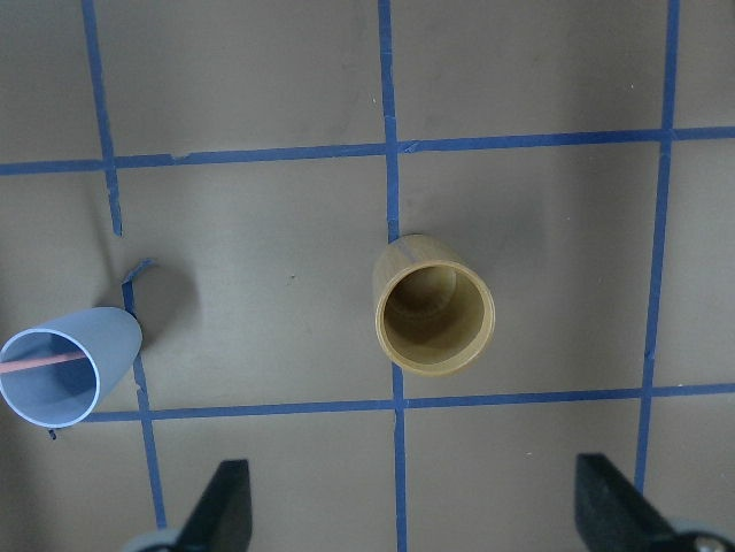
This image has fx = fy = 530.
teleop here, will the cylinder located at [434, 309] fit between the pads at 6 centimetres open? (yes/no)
no

